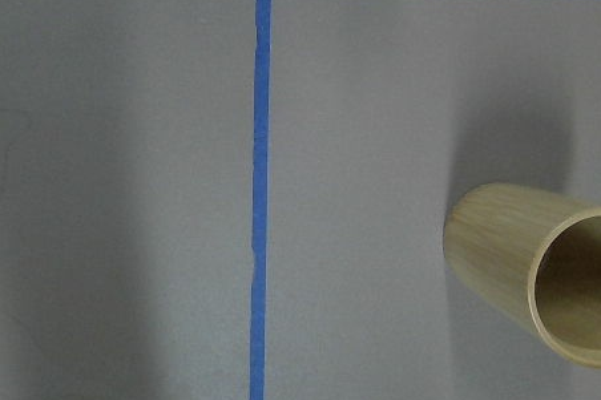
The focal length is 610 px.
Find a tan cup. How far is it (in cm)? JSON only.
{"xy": [589, 275], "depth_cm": 37.5}
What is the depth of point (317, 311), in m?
0.421
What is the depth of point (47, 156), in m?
0.404
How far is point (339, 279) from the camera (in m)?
0.421
